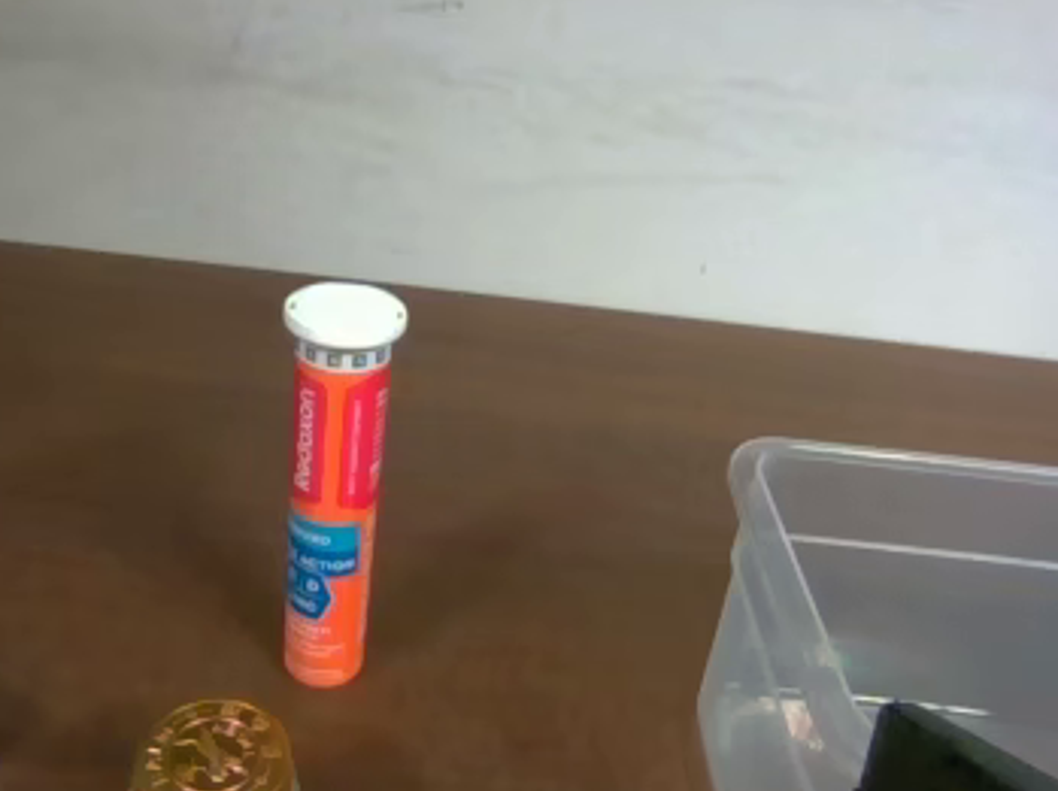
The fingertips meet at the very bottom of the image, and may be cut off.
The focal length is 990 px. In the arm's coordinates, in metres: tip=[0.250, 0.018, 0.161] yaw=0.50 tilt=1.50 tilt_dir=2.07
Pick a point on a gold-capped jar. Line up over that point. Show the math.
Gold-capped jar: at (213, 780)
Where the gripper would land: below the picture
Gap right in the picture ≈ -0.034 m
Gap up in the picture ≈ 0.095 m
Picture right, in the arm's axes = (cos(yaw), sin(yaw)) = (cos(0.50), sin(0.50)) = (0.878, 0.479)
Picture up, in the arm's axes = (-sin(yaw), cos(yaw)) = (-0.479, 0.878)
Move = gap right · picture right + gap up · picture up = -0.034 · (0.878, 0.479) + 0.095 · (-0.479, 0.878) = (-0.075, 0.067) m
Target = tip + move = (0.250, 0.018) + (-0.075, 0.067) = (0.175, 0.085) m
Length of the move = √((-0.075)² + 0.067²) = 0.101 m
Lined up before the move (within 0.02 m)? 0.101 ≥ 0.02, so no
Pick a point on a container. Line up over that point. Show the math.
Container: at (341, 316)
Where the gripper would land: below the picture
Gap right in the picture ≈ -0.012 m
Gap up in the picture ≈ 0.188 m
Picture right, in the arm's axes = (cos(yaw), sin(yaw)) = (cos(0.50), sin(0.50)) = (0.878, 0.479)
Picture up, in the arm's axes = (-sin(yaw), cos(yaw)) = (-0.479, 0.878)
Move = gap right · picture right + gap up · picture up = -0.012 · (0.878, 0.479) + 0.188 · (-0.479, 0.878) = (-0.101, 0.159) m
Target = tip + move = (0.250, 0.018) + (-0.101, 0.159) = (0.149, 0.177) m
Length of the move = √((-0.101)² + 0.159²) = 0.188 m
Lined up before the move (within 0.02 m)? 0.188 ≥ 0.02, so no
